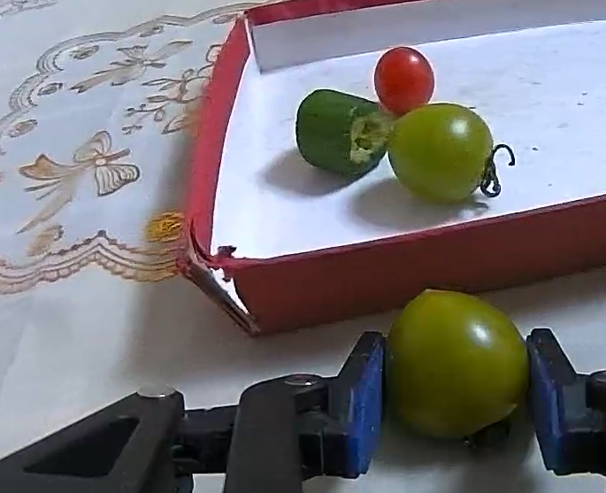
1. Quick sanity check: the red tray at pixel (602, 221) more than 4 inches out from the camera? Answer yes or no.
Yes.
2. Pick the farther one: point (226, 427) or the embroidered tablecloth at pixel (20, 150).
My answer is the embroidered tablecloth at pixel (20, 150).
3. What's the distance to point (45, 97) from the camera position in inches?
I'd estimate 14.7 inches.
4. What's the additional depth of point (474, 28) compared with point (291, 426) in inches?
Approximately 9.1 inches.
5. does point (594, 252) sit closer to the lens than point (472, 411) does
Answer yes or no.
No.
